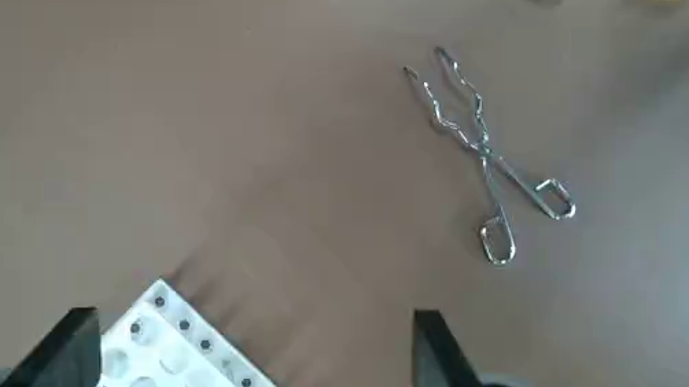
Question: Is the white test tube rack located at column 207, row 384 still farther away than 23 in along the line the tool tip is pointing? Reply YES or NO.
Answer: NO

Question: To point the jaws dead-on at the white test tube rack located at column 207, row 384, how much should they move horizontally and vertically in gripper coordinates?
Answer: 2.4 in to the left, 6.9 in down

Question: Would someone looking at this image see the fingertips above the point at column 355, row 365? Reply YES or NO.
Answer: YES

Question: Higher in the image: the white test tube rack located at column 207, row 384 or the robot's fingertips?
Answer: the robot's fingertips

